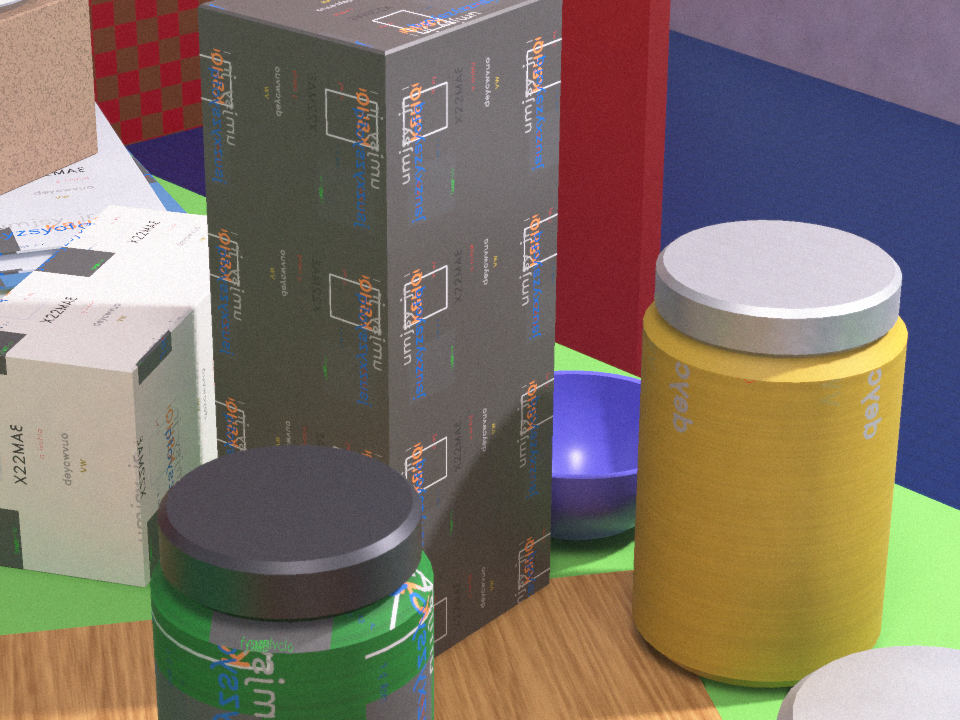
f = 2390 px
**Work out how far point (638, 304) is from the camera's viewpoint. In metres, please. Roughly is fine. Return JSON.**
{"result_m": 2.50}

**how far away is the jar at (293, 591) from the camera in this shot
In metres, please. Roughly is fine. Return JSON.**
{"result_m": 0.51}

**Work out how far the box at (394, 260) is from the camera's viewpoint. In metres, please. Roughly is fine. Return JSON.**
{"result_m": 0.65}

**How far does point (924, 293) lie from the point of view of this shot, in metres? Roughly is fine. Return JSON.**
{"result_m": 3.10}

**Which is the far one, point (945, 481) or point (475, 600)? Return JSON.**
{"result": "point (945, 481)"}

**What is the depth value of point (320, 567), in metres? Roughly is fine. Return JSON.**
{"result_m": 0.51}

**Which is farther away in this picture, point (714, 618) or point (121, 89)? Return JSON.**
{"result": "point (121, 89)"}

